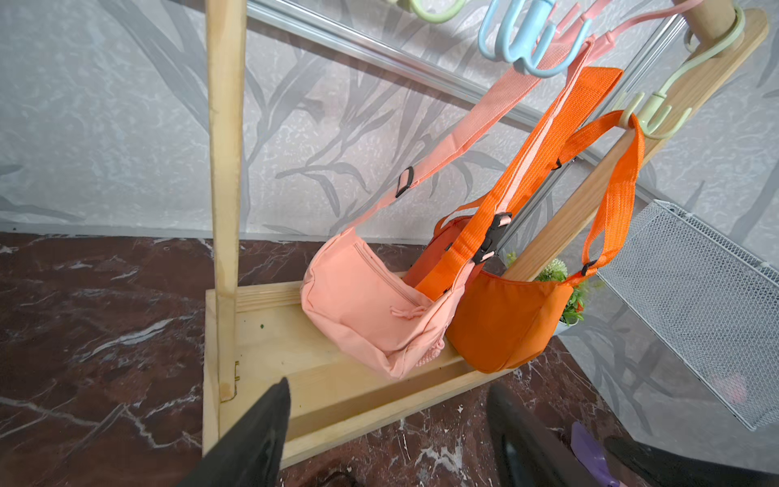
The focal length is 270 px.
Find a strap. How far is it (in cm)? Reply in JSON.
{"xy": [439, 279], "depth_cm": 45.1}
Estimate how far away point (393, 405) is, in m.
0.399
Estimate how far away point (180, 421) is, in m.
0.340
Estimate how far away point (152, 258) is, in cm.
47.0
